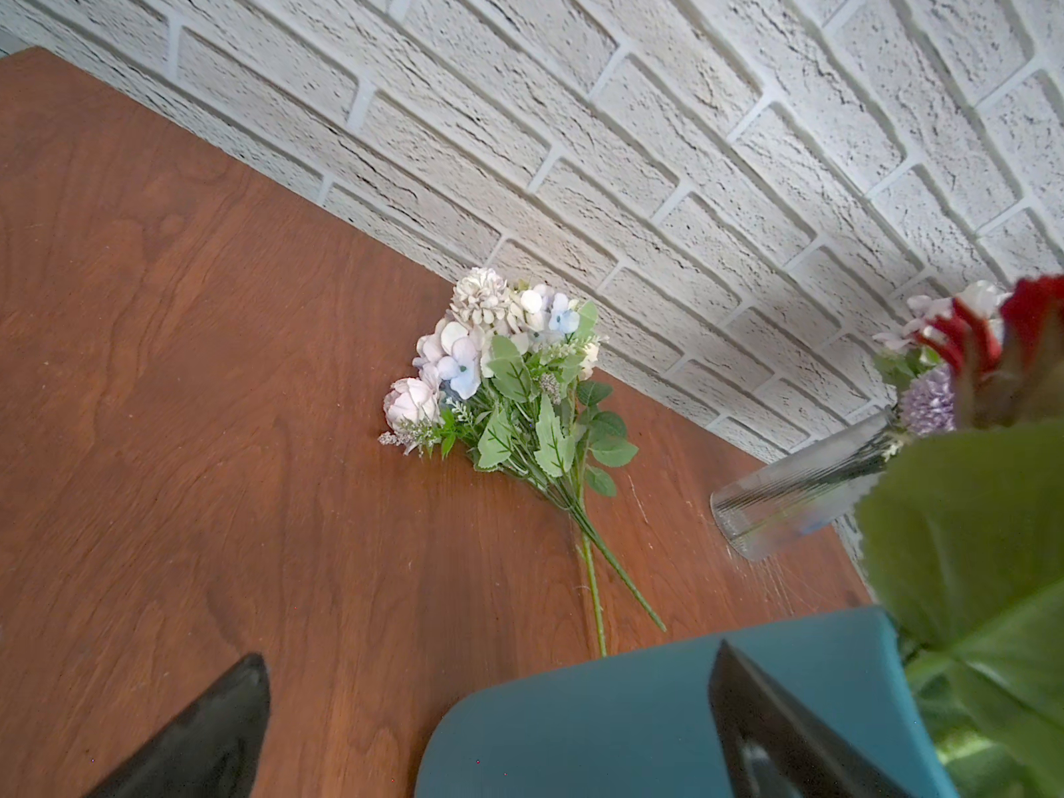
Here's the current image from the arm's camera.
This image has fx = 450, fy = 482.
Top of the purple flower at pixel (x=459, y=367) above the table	0.07 m
